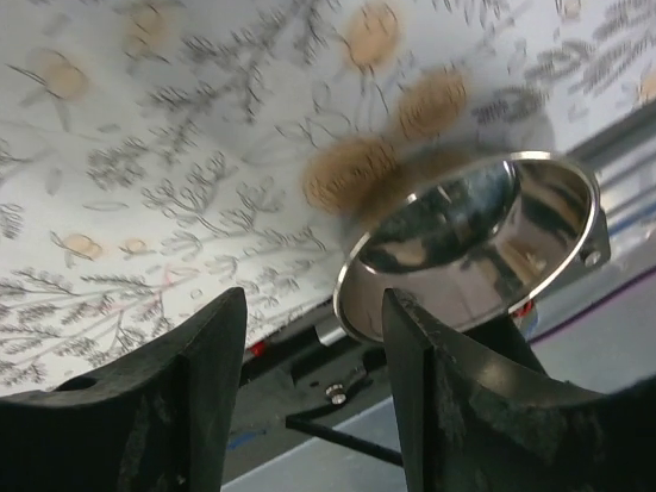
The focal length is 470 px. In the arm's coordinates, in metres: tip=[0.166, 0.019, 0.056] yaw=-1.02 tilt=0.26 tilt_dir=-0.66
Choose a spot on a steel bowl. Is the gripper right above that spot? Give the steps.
Steel bowl: at (469, 231)
Where the gripper would land: (279, 199)
Offset right in the picture ~ 0.095 m
Offset up in the picture ~ -0.043 m
Picture right, in the arm's axes = (cos(yaw), sin(yaw)) = (cos(-1.02), sin(-1.02)) = (0.523, -0.852)
Picture up, in the arm's axes = (-sin(yaw), cos(yaw)) = (0.852, 0.523)
Move = offset right * picture right + offset up * picture up = 0.095 * (0.523, -0.852) + (-0.043) * (0.852, 0.523) = (0.013, -0.103) m
New position = tip + move = (0.166, 0.019) + (0.013, -0.103) = (0.179, -0.084) m
Distance to move = sqrt(0.013**2 + (-0.103)**2) = 0.104 m
Lined up (within 0.02 m)? 0.104 >= 0.02, so no
